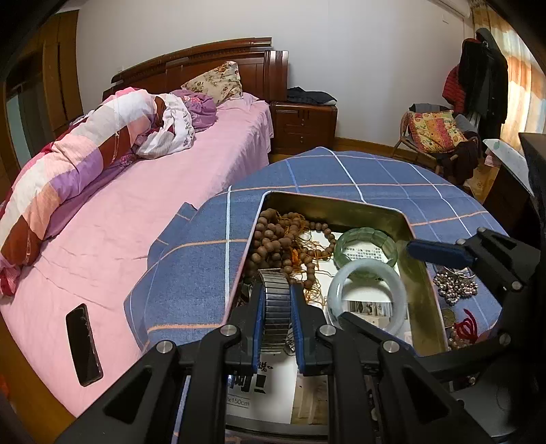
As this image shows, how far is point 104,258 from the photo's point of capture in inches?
14.24

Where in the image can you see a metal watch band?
(275, 307)

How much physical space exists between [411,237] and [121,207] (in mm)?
665

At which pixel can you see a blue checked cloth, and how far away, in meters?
(190, 260), 0.190 meters

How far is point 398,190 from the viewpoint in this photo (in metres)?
0.293

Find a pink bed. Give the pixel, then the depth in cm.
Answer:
(137, 219), 45.7 cm

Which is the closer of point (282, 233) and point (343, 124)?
point (282, 233)

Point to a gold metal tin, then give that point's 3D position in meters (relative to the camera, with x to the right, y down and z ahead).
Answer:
(417, 280), at (0.123, 0.038, 0.147)

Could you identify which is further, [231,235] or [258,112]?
[258,112]

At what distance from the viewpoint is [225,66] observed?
122.1cm

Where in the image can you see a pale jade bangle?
(368, 295)

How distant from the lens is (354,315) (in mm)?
110

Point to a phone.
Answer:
(84,345)

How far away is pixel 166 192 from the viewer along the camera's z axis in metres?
0.540

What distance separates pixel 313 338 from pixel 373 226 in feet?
0.545

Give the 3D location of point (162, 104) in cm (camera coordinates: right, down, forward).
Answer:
(-54.5, -63.8, 76.8)

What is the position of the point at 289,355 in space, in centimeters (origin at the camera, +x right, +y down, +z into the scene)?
(1.0, 8.4, 13.2)

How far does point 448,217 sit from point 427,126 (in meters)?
1.312

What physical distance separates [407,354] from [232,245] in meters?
0.174

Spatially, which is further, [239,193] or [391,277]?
[239,193]

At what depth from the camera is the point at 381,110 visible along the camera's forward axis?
1626mm

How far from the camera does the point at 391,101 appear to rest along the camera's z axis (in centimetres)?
153.4

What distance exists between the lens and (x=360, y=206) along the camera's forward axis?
0.645ft
